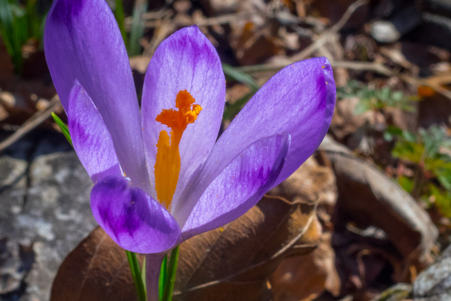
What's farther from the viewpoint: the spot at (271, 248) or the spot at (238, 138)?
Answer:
The spot at (271, 248)
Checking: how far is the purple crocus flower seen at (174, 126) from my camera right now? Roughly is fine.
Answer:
4 in
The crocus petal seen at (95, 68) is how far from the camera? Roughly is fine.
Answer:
4 in
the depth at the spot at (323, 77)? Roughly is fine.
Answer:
4 in
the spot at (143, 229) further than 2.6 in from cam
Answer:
Yes
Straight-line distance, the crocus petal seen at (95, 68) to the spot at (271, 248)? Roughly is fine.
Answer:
2 in
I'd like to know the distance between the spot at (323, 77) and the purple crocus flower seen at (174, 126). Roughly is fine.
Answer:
1 in
